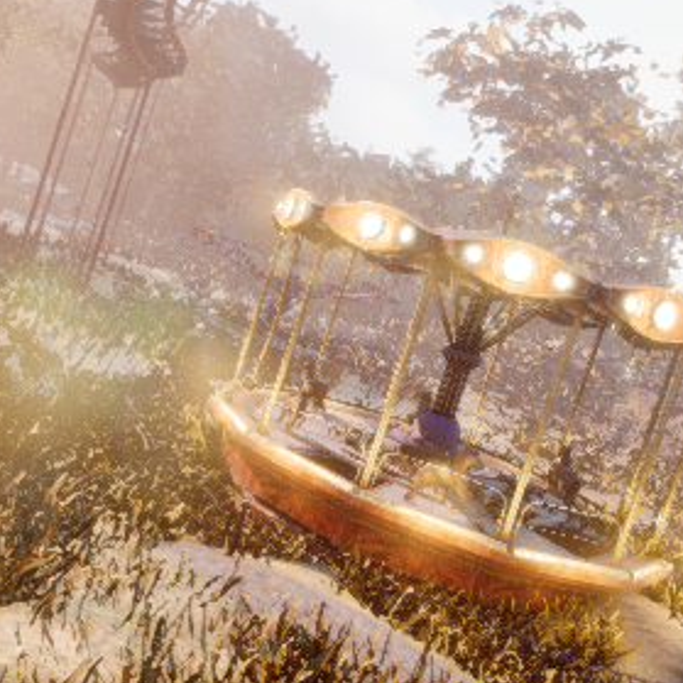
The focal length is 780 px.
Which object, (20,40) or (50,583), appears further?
(20,40)

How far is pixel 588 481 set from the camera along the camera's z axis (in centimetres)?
2696

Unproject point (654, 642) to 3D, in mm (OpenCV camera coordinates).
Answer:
(4007, 3891, 11211)

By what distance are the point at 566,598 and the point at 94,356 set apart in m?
12.9

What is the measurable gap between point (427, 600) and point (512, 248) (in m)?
4.51

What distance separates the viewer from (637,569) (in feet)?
38.9

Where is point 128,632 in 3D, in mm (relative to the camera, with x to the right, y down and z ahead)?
(-1517, 2013, 5504)

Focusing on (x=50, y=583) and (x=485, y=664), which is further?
(x=485, y=664)

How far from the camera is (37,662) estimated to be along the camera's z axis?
186 inches

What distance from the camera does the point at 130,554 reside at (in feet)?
21.4

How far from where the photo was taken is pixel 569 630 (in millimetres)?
11240

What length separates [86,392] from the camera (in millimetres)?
16979

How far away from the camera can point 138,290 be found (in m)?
37.0

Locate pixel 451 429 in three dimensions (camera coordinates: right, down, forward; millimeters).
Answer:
(1812, 1474, 14110)

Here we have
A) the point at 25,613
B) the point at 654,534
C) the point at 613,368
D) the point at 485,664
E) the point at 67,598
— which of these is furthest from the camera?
the point at 613,368

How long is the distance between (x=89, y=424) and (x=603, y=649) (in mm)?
9869

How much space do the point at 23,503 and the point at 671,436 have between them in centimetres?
5084

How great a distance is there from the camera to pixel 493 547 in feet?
34.6

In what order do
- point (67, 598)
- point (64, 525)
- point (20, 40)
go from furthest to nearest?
point (20, 40) → point (64, 525) → point (67, 598)

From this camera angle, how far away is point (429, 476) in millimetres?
11497

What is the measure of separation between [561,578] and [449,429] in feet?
11.6

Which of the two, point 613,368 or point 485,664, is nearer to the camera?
point 485,664

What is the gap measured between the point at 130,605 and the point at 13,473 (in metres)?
2.08
